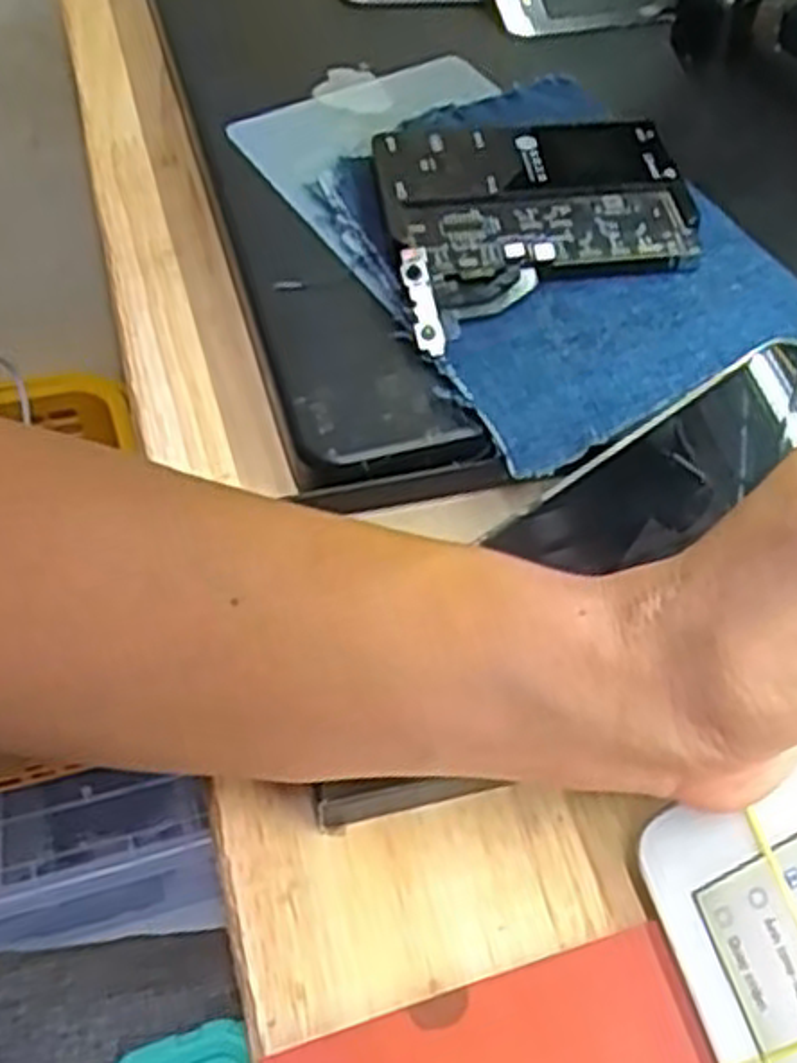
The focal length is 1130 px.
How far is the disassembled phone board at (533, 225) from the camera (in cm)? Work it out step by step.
Opposite edges: (386, 231), (699, 231)
True size ≈ 10.5 cm
Size in the image = 699 − 386 = 313 px
Depth = focal length × true size / size in the image = 1130 × 10.5 / 313 = 37.9 cm
